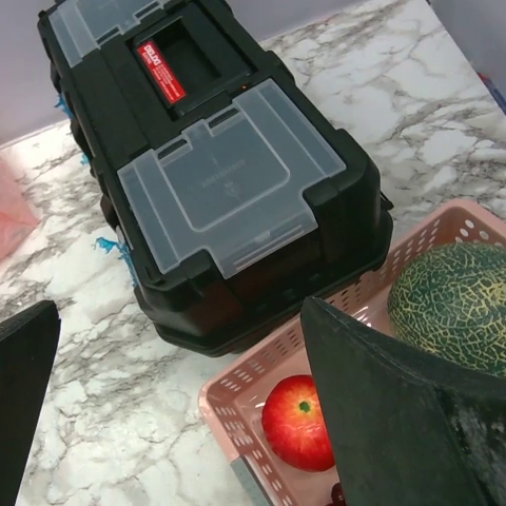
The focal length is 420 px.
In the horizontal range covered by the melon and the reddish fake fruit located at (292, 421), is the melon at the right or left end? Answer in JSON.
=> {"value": "right"}
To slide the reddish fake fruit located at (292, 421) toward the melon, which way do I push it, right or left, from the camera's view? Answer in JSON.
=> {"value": "right"}
